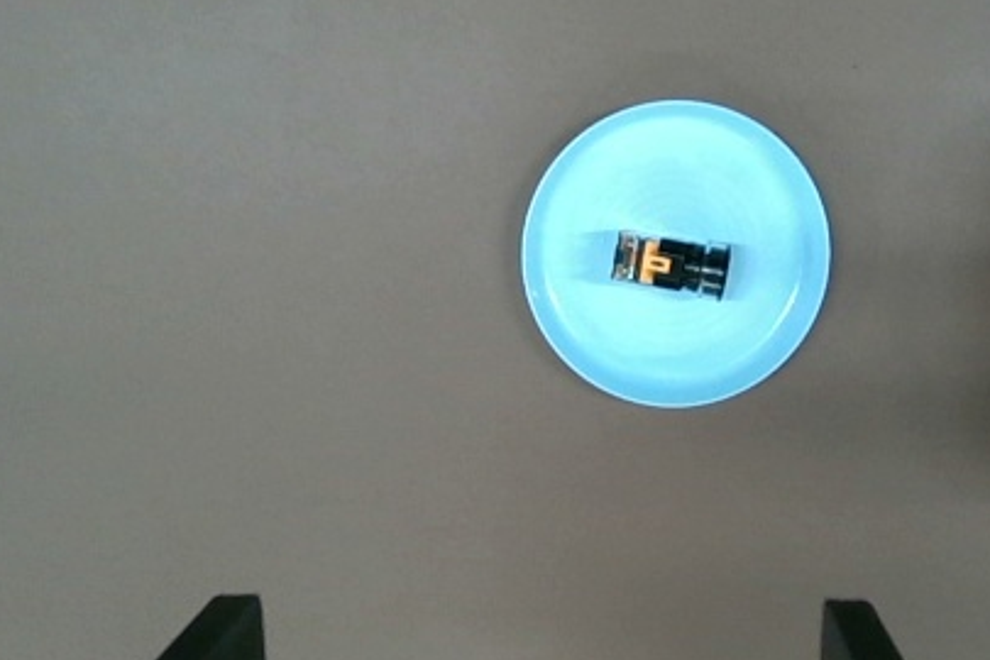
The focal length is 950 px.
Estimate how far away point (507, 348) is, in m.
0.60
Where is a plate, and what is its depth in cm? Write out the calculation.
Pixel: (688, 172)
Endpoints: (677, 101), (677, 407)
Size in the image = 407 - 101 = 306 px
True size: about 18.6 cm
Depth = focal length * true size / size in the image = 950 * 18.6 / 306 = 57.7 cm
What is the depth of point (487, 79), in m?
0.58
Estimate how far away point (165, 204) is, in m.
0.58
